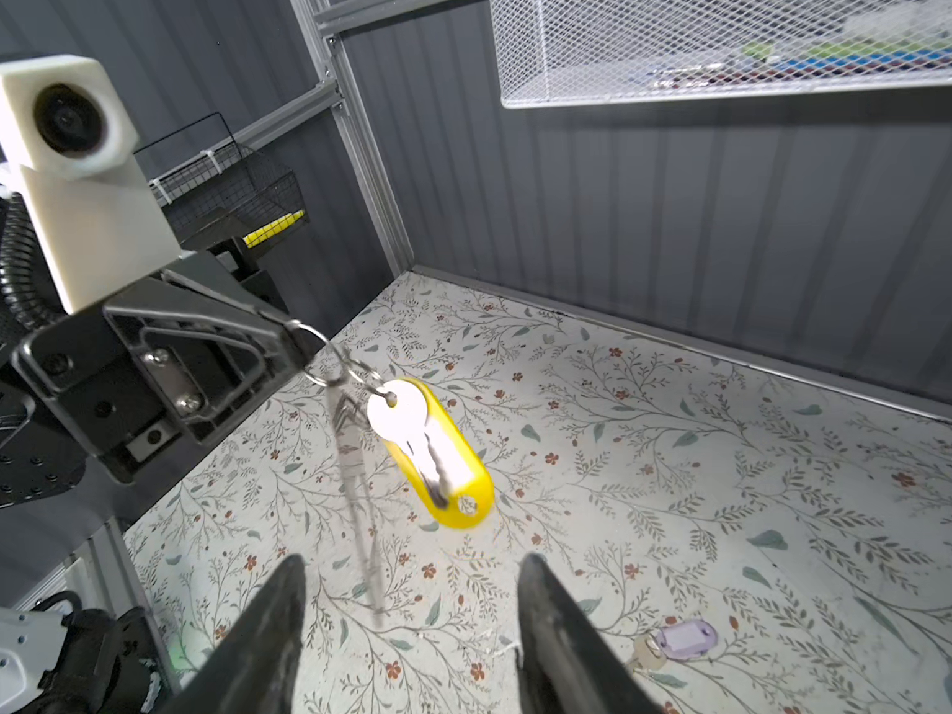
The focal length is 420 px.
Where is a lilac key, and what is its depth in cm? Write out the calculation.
Pixel: (686, 639)
Edge pixels: (658, 647), (716, 633)
Span in the image = sqrt((716 - 658)^2 + (647 - 633)^2) = 60 px
Real span: about 5.3 cm
Distance from the camera = focal length * real span / span in the image = 420 * 5.3 / 60 = 37.1 cm
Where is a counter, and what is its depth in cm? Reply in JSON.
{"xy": [742, 459], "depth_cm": 46.7}
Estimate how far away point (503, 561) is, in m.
0.472
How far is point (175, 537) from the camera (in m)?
0.641
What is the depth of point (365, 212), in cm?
90.9
